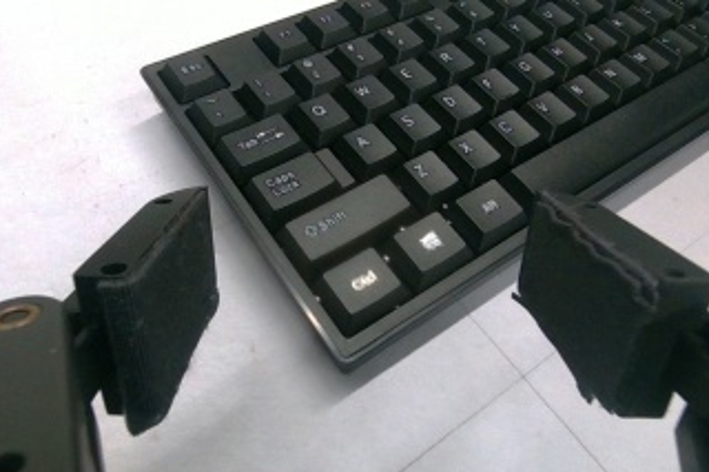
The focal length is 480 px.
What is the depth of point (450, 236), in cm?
13.8
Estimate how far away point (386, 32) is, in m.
0.181
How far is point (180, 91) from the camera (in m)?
0.160
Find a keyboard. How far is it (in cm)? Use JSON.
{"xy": [384, 118], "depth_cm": 16.5}
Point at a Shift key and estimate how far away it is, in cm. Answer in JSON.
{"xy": [342, 227], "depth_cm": 13.6}
